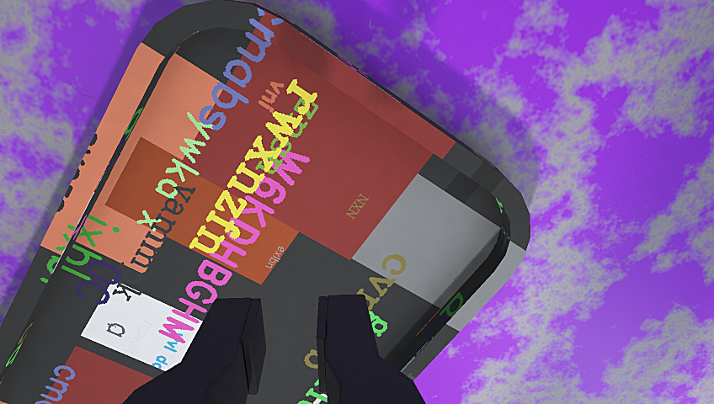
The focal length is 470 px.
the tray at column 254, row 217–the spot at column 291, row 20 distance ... 6.7 cm.
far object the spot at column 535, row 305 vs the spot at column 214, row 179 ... The spot at column 535, row 305.
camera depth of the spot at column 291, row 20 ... 14.2 cm.
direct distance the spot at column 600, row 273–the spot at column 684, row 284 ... 3.8 cm.
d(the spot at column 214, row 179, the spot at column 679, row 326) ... 20.4 cm.
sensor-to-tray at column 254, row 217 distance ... 16.6 cm.
